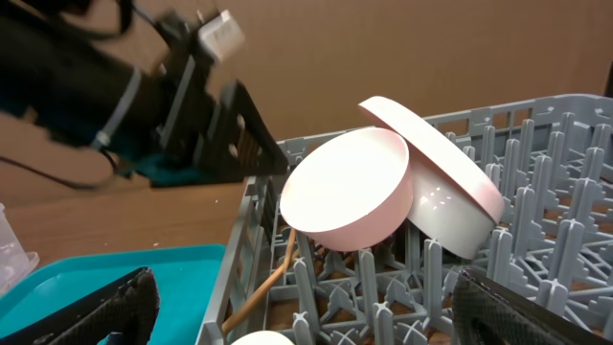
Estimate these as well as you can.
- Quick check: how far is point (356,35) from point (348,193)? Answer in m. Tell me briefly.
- Measured point to point, point (356,35) and point (348,193) are 0.371 m apart.
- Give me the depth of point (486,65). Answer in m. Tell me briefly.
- Relative to the camera, point (486,65) sits at a depth of 0.539 m.
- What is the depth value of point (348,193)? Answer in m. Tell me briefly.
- From where the picture was taken, point (348,193) is about 0.253 m away.
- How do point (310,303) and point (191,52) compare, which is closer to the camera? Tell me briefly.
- Out of point (310,303) and point (191,52), closest to the camera is point (191,52).
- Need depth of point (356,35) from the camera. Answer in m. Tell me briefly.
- Measured from the camera, point (356,35) is 0.525 m away.
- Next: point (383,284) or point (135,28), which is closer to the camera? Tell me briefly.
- Measured from the camera, the closer of point (383,284) and point (135,28) is point (383,284).
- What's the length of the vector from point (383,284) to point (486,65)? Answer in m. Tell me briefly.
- From point (383,284) to point (486,65) it is 0.453 m.
